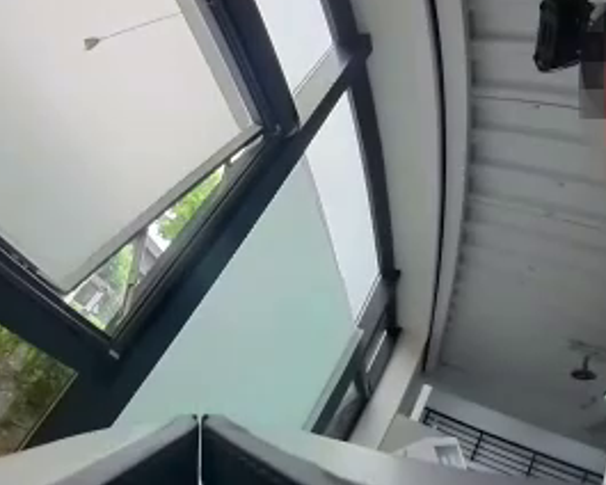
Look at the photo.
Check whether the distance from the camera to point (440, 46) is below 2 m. yes
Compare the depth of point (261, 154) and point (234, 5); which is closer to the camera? point (234, 5)
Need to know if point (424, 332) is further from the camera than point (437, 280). yes
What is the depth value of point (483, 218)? 2.25 m
